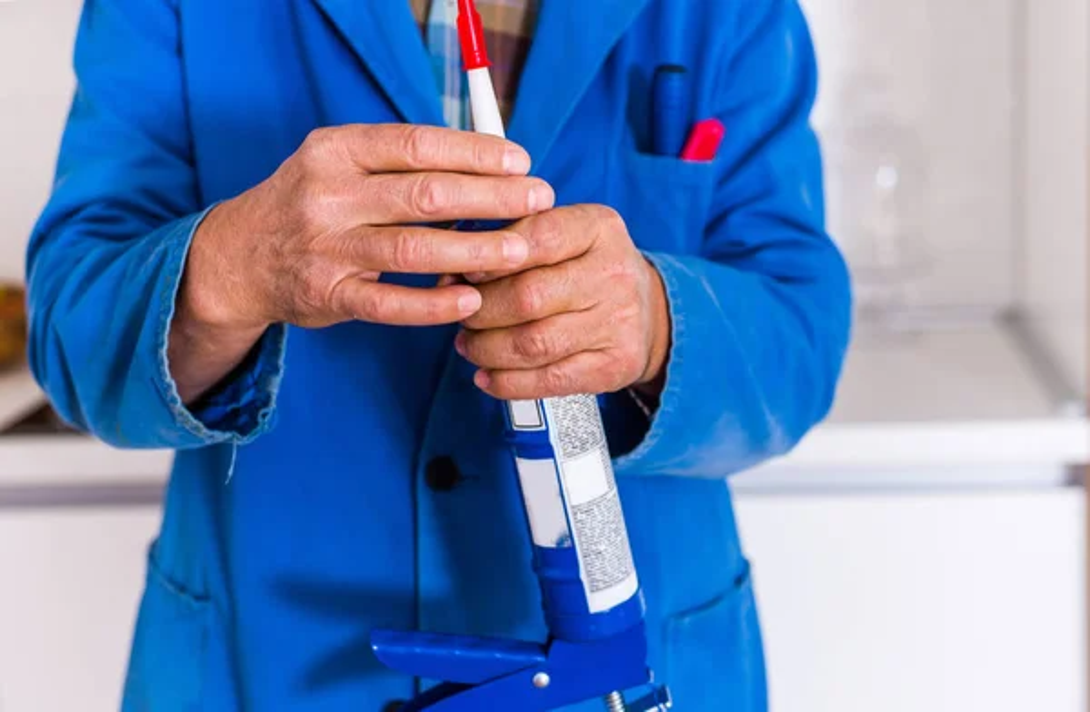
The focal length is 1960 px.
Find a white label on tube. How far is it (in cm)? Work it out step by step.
Pixel: (593, 502)
Edges: (569, 398), (614, 605)
Apparent span = sqrt((614 - 569)**2 + (605 - 398)**2) = 212 px
Physical span ~ 10.0 cm
Depth = focal length * physical span / apparent span = 1960 * 10.0 / 212 = 92.5 cm
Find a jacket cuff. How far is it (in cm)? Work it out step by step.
Pixel: (237, 389)
Edges: (169, 238), (244, 444)
Apparent span = sqrt((244 - 169)**2 + (444 - 238)**2) = 219 px
Physical span ~ 11.0 cm
Depth = focal length * physical span / apparent span = 1960 * 11.0 / 219 = 98.4 cm
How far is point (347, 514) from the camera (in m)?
1.059
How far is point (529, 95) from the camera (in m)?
1.026
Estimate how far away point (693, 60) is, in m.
1.064
